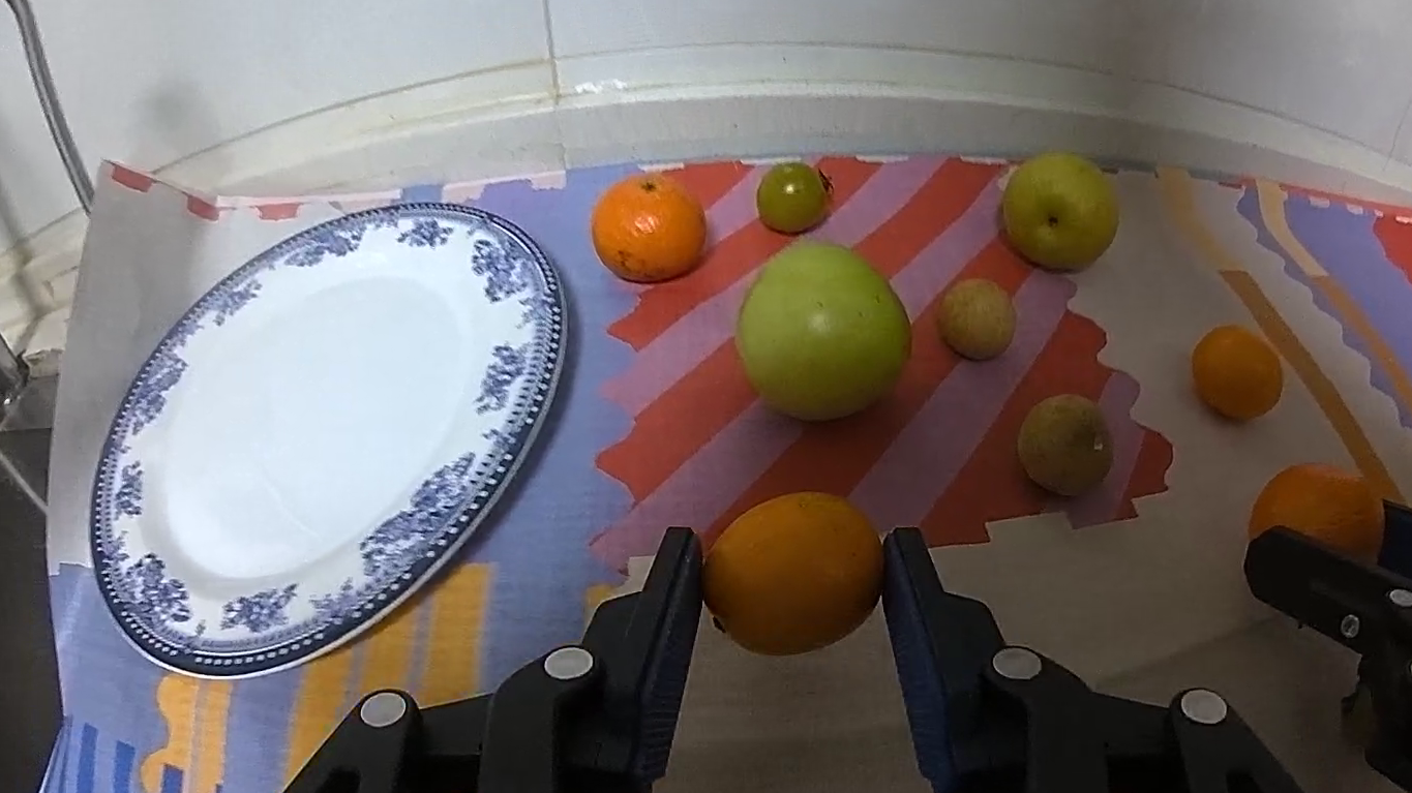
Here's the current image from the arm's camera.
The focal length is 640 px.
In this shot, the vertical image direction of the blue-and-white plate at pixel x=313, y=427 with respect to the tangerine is down.
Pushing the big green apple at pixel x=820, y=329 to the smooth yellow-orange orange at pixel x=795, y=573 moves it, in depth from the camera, closer
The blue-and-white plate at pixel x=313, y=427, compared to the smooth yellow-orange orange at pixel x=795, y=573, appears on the left side in the image.
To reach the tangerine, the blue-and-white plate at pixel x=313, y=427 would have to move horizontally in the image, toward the right.
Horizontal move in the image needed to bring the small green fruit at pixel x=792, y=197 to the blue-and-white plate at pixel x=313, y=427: left.
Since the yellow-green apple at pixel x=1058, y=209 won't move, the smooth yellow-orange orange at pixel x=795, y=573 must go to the right in the image to meet it.
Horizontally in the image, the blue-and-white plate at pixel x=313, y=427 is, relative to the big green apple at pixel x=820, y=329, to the left.
